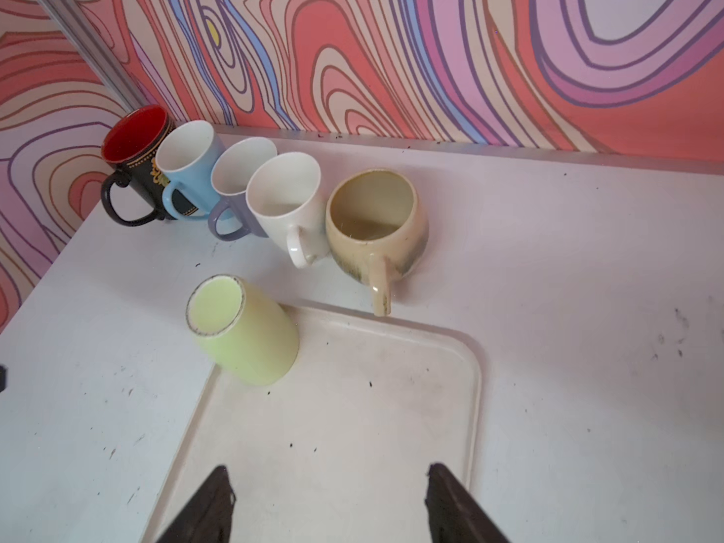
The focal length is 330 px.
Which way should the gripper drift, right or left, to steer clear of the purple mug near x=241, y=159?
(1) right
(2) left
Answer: 1
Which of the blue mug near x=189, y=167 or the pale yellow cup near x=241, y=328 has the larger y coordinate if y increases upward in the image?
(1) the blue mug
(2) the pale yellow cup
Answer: 1
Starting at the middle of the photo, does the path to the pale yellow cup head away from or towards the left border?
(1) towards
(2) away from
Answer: 1
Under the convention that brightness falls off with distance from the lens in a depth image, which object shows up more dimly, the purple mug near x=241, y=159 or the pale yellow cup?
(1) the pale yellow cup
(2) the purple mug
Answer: 2
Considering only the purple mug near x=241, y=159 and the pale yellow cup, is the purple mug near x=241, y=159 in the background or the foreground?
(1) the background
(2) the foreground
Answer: 1
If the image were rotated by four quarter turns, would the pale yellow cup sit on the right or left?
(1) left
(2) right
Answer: 1
